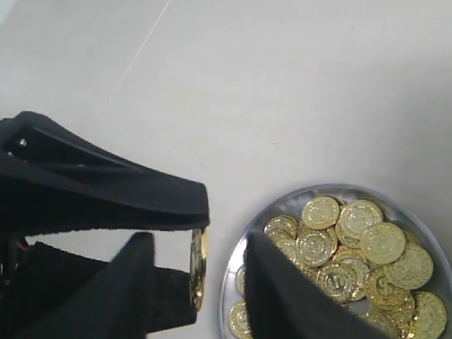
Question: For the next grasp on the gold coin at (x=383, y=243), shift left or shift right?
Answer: right

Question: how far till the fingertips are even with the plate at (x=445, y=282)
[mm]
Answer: approx. 134 millimeters

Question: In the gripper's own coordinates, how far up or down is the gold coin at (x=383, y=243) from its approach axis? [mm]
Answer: 109 millimeters down

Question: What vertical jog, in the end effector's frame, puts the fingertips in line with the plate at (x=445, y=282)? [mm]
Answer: 116 millimeters down

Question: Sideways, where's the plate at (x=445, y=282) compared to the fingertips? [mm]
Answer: 175 millimeters to the right

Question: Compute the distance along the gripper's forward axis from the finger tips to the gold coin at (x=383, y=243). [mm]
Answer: approx. 173 millimeters

